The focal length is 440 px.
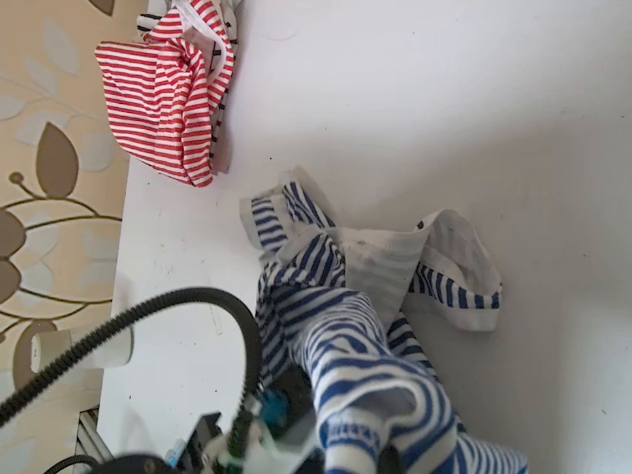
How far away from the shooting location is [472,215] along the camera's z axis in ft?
0.895

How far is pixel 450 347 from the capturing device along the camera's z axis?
0.281 m

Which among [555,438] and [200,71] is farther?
[200,71]

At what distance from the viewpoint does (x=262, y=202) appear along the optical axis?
13.77 inches

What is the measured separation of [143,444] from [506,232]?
0.586 m

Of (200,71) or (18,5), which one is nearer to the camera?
(200,71)

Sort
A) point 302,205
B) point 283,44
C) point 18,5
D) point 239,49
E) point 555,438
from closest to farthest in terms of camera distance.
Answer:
point 555,438 < point 302,205 < point 283,44 < point 239,49 < point 18,5

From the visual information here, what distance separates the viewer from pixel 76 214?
78.7 centimetres

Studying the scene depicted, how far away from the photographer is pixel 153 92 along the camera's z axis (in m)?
0.585

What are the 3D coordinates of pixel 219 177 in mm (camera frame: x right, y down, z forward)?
(-109, -66, 525)

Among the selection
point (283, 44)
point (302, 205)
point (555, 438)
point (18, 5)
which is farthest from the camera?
point (18, 5)

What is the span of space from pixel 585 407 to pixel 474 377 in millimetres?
65

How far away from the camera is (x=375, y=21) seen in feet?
1.138

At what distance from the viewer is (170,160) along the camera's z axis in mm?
532

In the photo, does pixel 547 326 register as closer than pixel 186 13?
Yes

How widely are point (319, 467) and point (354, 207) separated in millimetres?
177

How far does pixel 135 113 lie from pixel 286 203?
369 millimetres

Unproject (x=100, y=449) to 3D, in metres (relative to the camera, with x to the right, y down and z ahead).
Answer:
(-0.341, 0.319, 0.765)

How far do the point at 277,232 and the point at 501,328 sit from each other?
0.541ft

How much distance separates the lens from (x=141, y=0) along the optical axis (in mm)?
793

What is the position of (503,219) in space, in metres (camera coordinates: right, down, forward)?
(0.116, -0.011, 0.257)

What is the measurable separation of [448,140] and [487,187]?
4.4 centimetres

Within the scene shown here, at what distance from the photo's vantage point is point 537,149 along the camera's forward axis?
0.794ft
